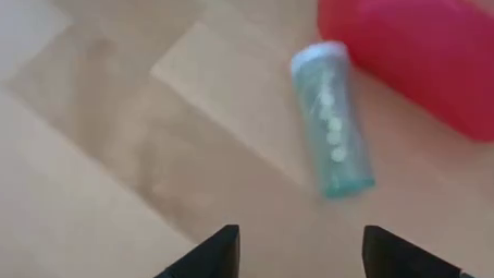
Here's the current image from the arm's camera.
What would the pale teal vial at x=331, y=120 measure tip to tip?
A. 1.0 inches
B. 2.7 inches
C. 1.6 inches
B. 2.7 inches
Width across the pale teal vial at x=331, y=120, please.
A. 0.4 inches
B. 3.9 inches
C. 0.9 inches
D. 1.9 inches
C. 0.9 inches
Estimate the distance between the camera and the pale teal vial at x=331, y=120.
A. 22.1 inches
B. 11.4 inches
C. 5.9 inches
C. 5.9 inches
